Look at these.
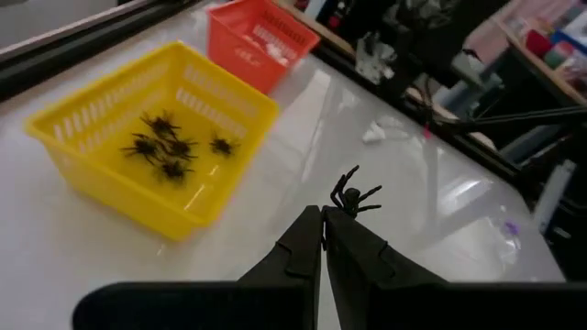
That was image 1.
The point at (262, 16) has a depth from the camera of 44.4 cm.
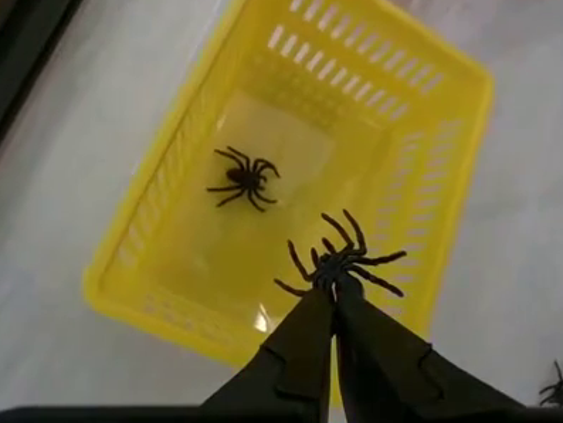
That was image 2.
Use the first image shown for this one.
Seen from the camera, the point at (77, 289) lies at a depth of 16.7 cm.
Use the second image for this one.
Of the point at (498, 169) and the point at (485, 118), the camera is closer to the point at (485, 118).
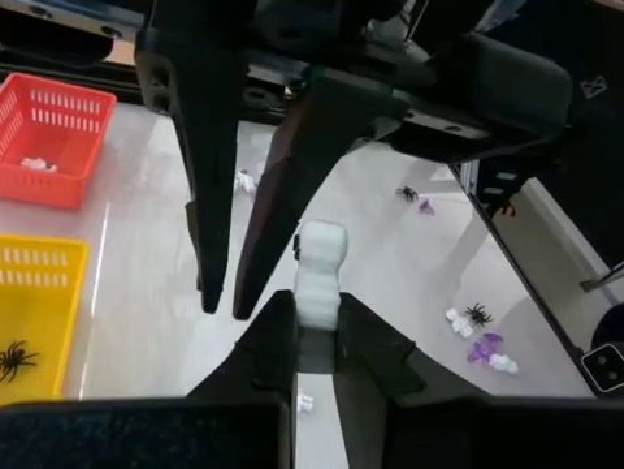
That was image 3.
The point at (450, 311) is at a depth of 50.7 cm.
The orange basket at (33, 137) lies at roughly 46.0 cm from the camera.
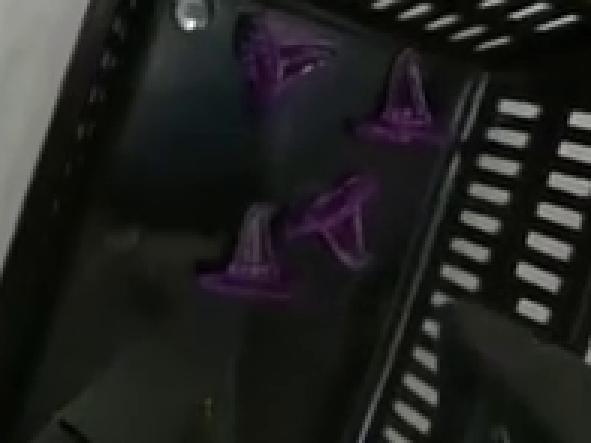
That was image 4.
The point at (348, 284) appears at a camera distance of 23.5 cm.
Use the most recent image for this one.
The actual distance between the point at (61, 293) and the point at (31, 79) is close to 4.8 cm.
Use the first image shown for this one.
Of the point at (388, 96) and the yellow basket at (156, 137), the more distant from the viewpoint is the point at (388, 96).
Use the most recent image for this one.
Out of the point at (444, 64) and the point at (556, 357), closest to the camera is the point at (556, 357).
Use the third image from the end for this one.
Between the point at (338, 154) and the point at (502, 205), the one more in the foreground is the point at (338, 154).
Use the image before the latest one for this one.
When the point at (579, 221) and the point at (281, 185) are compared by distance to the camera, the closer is the point at (281, 185).
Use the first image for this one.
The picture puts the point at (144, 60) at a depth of 22.6 cm.
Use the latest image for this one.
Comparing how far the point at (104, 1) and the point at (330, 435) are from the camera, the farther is the point at (330, 435).
